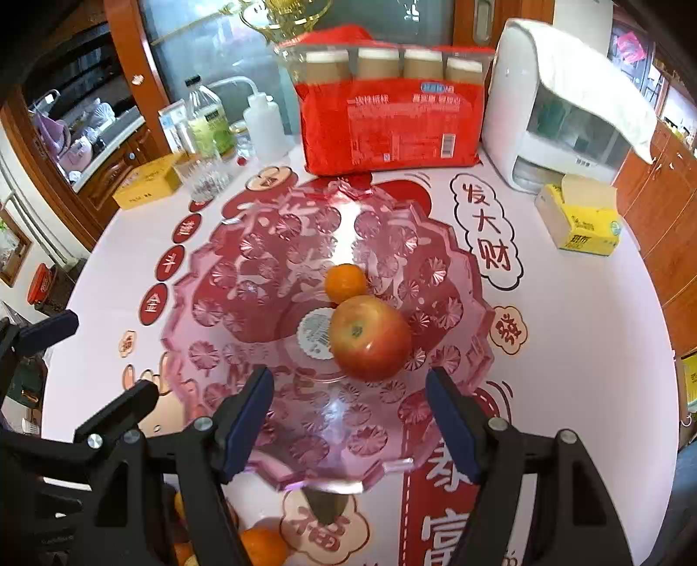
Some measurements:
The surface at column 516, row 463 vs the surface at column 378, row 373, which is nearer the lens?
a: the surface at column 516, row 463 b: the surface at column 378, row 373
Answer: a: the surface at column 516, row 463
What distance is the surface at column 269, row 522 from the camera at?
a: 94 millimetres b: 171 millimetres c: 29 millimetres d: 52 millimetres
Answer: b: 171 millimetres
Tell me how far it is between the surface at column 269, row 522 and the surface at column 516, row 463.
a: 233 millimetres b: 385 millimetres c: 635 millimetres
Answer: a: 233 millimetres
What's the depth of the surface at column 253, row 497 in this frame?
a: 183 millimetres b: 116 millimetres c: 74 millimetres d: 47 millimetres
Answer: a: 183 millimetres
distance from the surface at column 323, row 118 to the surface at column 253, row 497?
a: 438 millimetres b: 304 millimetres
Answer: a: 438 millimetres
